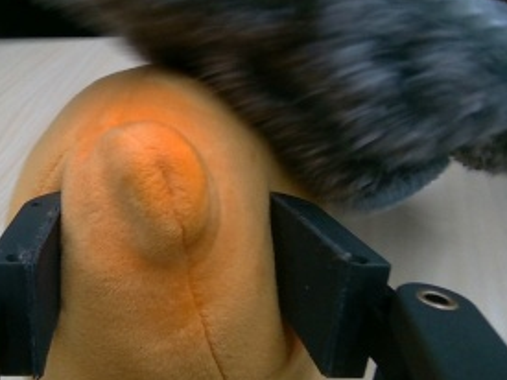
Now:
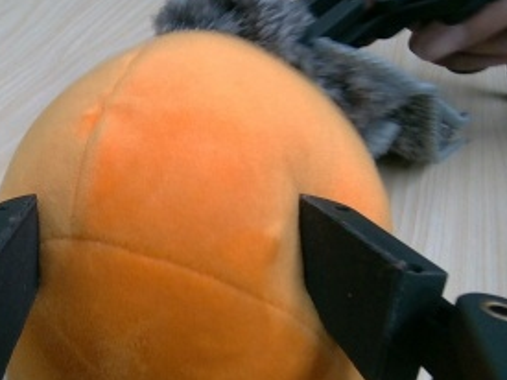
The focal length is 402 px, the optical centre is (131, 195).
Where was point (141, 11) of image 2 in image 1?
hidden
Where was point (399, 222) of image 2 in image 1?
hidden
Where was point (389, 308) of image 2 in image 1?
on the gripper
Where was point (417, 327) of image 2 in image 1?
on the gripper
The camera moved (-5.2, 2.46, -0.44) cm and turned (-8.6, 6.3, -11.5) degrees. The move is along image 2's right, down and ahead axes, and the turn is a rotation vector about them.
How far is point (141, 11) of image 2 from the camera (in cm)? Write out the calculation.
In image 1: hidden, so can't triangulate
Depth by eye ≈ 34.1 cm
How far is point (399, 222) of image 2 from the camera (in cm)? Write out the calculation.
In image 1: hidden, so can't triangulate
Depth by eye ≈ 20.1 cm
